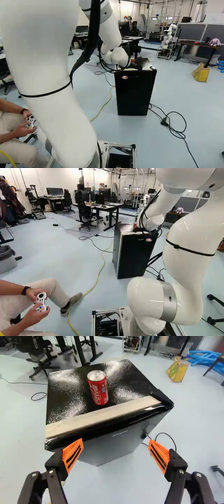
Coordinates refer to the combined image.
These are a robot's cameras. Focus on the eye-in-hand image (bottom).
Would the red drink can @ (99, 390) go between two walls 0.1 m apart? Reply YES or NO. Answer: YES
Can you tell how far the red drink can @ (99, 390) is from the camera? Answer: Estimated at 10.5 in.
